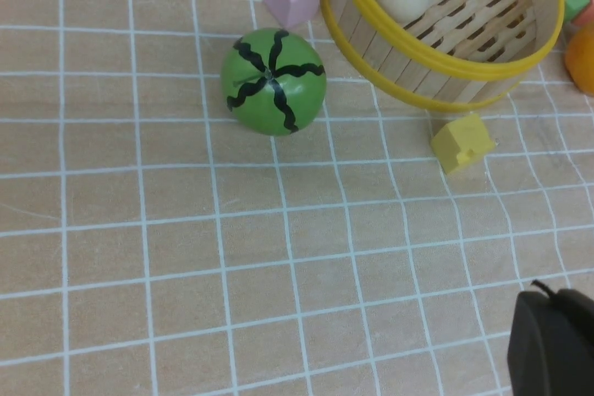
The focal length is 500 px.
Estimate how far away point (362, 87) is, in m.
0.449
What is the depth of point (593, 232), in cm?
48.1
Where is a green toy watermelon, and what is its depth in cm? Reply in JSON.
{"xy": [272, 76], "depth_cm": 33.7}
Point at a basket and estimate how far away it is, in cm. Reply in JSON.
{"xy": [446, 62], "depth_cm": 39.6}
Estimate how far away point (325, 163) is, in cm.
40.8
